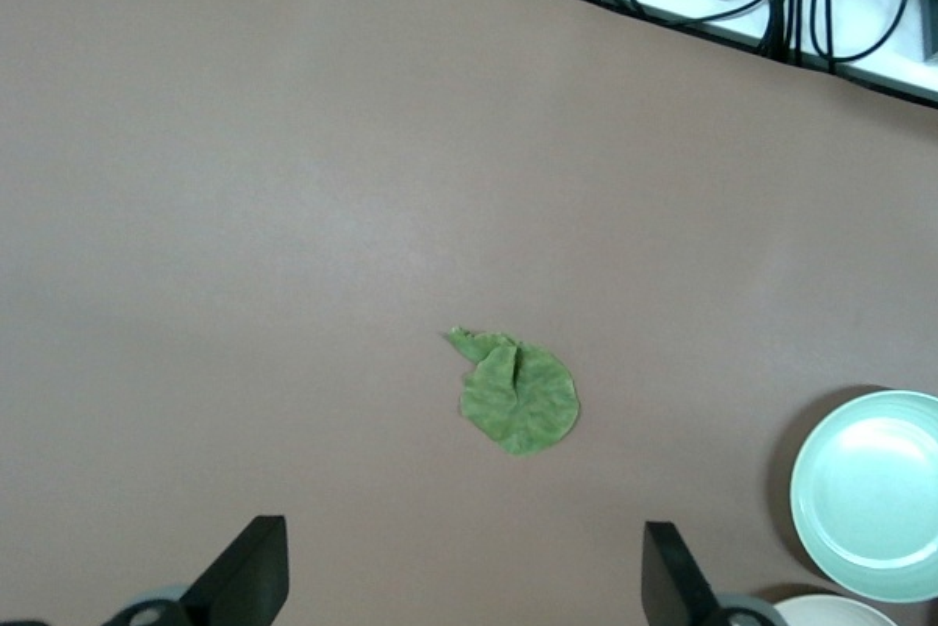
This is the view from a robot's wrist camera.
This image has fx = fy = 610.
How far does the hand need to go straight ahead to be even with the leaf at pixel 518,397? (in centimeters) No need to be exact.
About 43 centimeters.
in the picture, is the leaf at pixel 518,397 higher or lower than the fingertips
Higher.
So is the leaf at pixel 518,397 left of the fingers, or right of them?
Right.
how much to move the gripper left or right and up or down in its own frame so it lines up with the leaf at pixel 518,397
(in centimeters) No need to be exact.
Right 2 centimeters, down 5 centimeters.
